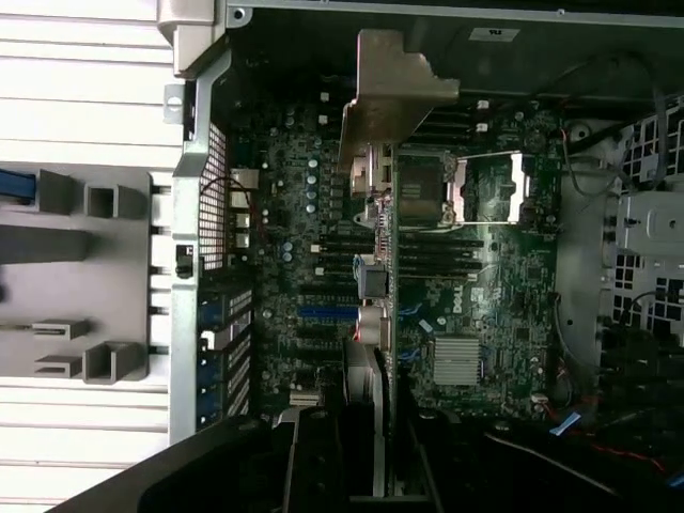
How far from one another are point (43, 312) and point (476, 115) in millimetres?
455

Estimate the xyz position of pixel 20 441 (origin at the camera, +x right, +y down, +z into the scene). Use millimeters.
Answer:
(-323, 182, 420)

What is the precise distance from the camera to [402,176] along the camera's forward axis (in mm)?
390

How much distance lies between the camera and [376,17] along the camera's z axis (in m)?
0.25

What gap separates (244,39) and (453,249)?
0.25 metres

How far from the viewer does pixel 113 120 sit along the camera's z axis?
0.41 meters

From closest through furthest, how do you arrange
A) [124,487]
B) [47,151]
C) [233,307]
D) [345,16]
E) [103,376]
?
[124,487] < [345,16] < [233,307] < [103,376] < [47,151]

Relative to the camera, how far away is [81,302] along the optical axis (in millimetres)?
411

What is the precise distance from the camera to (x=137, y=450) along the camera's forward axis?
419mm

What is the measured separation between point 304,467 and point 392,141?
94mm

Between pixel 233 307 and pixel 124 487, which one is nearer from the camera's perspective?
pixel 124 487

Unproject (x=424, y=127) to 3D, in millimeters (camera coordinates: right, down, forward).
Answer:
(78, -124, 389)

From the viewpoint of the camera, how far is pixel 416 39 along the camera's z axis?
0.948 ft

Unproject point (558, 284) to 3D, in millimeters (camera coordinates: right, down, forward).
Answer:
(214, 23, 412)

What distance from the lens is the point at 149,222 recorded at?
1.346ft

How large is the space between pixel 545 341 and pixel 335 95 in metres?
0.30

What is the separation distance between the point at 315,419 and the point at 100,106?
1.391 ft

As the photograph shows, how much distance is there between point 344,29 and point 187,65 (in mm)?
102

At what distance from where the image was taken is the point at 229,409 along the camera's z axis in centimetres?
31.2

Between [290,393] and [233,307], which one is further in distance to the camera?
[290,393]

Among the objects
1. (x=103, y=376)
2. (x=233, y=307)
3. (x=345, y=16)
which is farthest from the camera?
(x=103, y=376)

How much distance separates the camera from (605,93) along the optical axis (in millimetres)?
371

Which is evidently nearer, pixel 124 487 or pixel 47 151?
pixel 124 487
